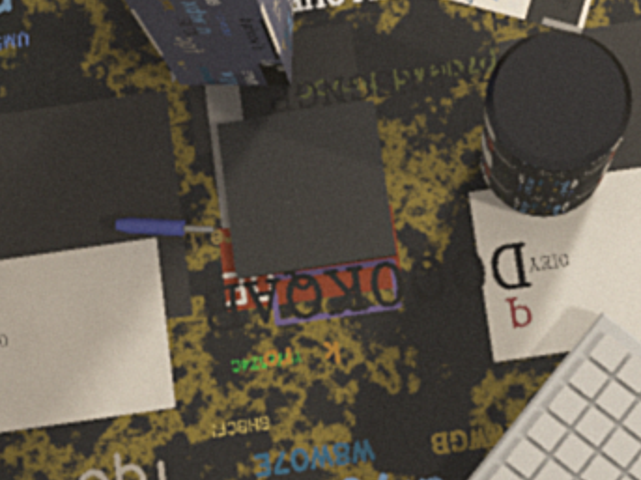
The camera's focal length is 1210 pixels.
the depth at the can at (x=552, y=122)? Close to 60.4 centimeters.
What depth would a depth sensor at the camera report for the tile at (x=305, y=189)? Roughly 72.0 centimeters from the viewpoint.
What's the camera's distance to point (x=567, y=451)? Somewhere near 65.9 centimeters.
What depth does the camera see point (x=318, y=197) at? It's 71.9 centimeters away.
